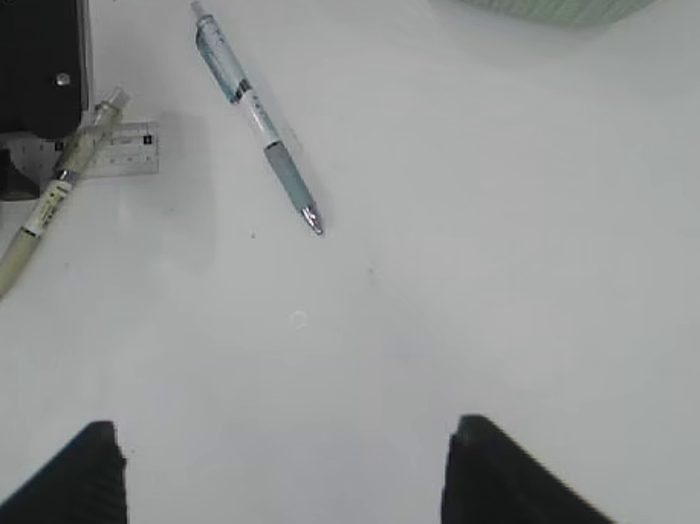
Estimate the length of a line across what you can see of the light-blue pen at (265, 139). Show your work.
Real size ≈ 15.2 cm
Opposite edges: (191, 7), (319, 234)
Apparent size = √((319 - 191)² + (234 - 7)²) = 261 px
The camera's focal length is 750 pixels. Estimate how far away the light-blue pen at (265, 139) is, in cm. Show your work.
Distance = focal length × real size / apparent size = 750 × 15.2 / 261 = 43.7 cm
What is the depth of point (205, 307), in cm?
41.4
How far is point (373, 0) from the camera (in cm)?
42.1
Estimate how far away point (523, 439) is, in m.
0.39
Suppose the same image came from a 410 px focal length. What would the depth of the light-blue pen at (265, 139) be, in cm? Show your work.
Distance = focal length × real size / apparent size = 410 × 15.2 / 261 = 23.9 cm
